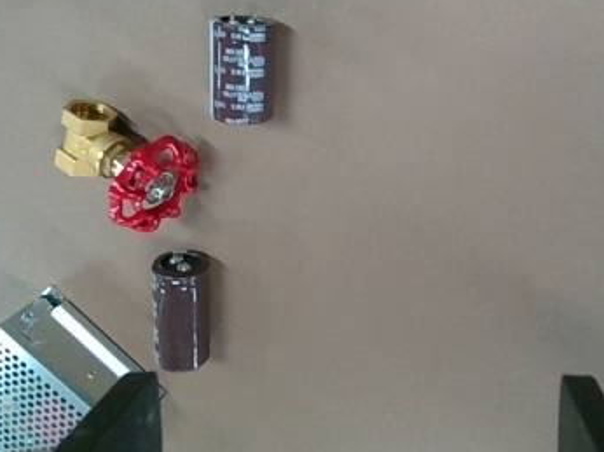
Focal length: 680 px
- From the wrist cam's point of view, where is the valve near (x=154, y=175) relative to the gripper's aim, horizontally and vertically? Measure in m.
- 0.107 m to the left / 0.039 m up
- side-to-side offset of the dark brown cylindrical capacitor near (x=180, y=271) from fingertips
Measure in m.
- 0.107 m to the left
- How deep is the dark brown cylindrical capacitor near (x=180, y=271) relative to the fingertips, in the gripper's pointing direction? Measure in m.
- 0.192 m
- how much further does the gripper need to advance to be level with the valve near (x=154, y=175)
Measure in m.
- 0.158 m
